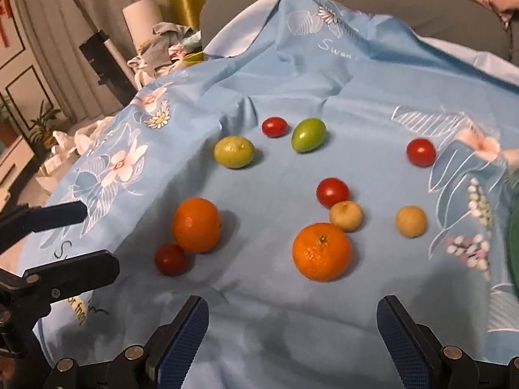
1. In a camera coordinate system whose z axis points into the scene, would the green fruit at (310,134) sit at a higher z than the large orange mandarin at (322,251)?
[a] yes [b] no
a
2. If the items were listed from top to bottom as they appear in the image, would the large orange mandarin at (322,251) come before the green fruit at (310,134)?
[a] yes [b] no
b
